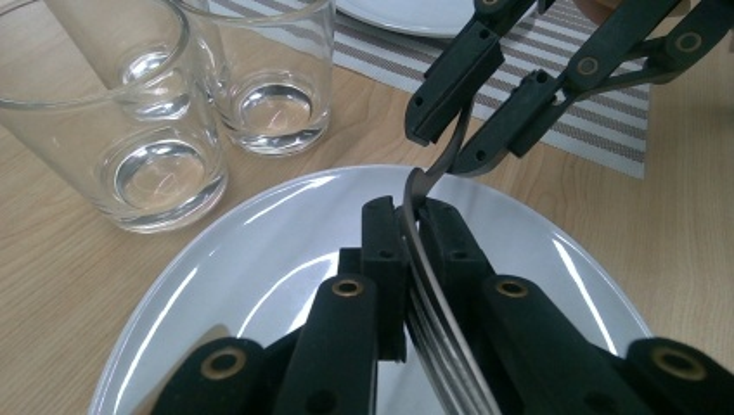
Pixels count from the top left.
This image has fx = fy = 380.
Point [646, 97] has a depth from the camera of eleven inches.
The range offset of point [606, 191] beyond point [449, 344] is six inches.
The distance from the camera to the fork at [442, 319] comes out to three inches.
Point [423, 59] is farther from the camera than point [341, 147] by two inches.
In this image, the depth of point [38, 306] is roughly six inches.
